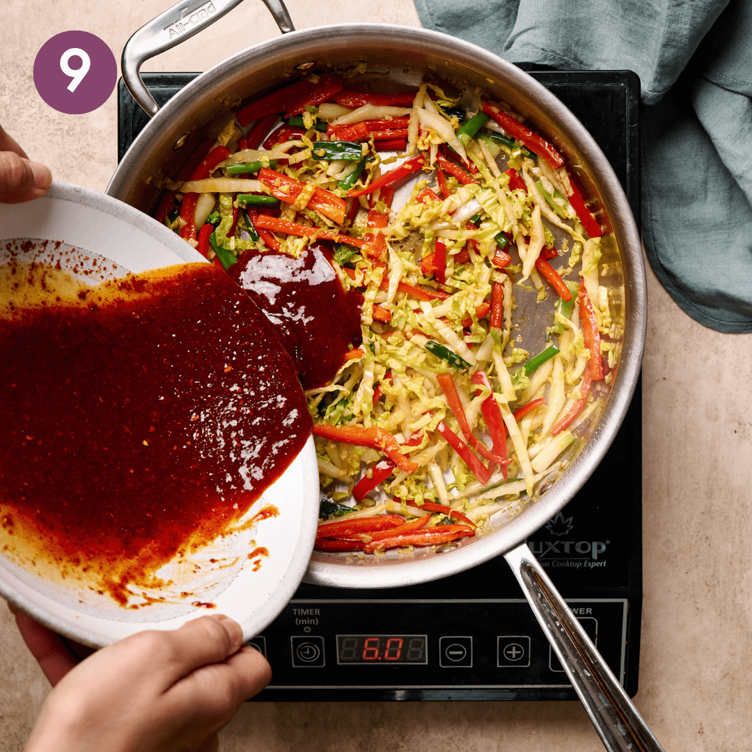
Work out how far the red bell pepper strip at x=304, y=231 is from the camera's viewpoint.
46.7 cm.
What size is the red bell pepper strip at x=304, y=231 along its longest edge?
6.3 cm.
